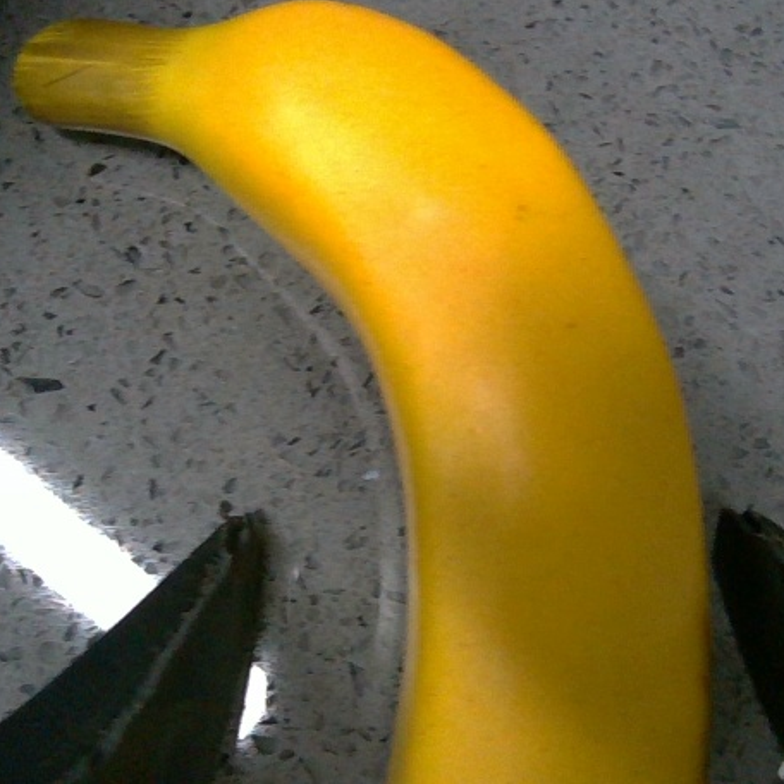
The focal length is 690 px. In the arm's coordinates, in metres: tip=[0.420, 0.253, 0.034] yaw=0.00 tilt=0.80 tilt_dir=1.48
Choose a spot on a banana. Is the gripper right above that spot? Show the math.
Banana: at (413, 186)
Going straight down, the gripper lands at: (462, 533)
Gap right in the picture ~ -0.012 m
Gap up in the picture ~ 0.038 m
Picture right, in the arm's axes = (cos(yaw), sin(yaw)) = (cos(0.00), sin(0.00)) = (1.000, 0.000)
Picture up, in the arm's axes = (-sin(yaw), cos(yaw)) = (0.000, 1.000)
Move = gap right * picture right + gap up * picture up = -0.012 * (1.000, 0.000) + 0.038 * (0.000, 1.000) = (-0.012, 0.038) m
New position = tip + move = (0.420, 0.253) + (-0.012, 0.038) = (0.408, 0.291) m
Length of the move = sqrt((-0.012)**2 + 0.038**2) = 0.040 m
Lined up (within 0.02 m)? 0.040 >= 0.02, so no
